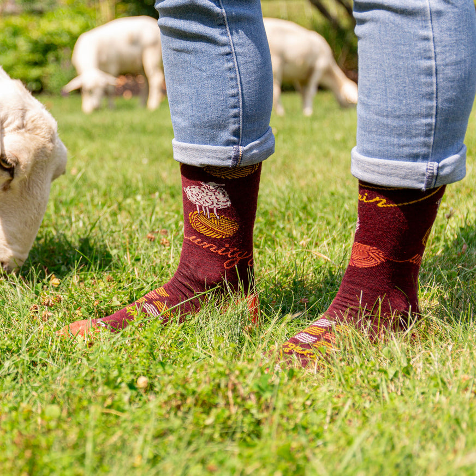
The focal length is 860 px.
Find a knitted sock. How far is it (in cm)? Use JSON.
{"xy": [203, 248], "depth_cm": 116.1}
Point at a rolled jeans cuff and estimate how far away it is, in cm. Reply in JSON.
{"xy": [409, 171], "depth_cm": 101.8}
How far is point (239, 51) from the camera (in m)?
1.085
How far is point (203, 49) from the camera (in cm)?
108.7
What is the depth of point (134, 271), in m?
1.376
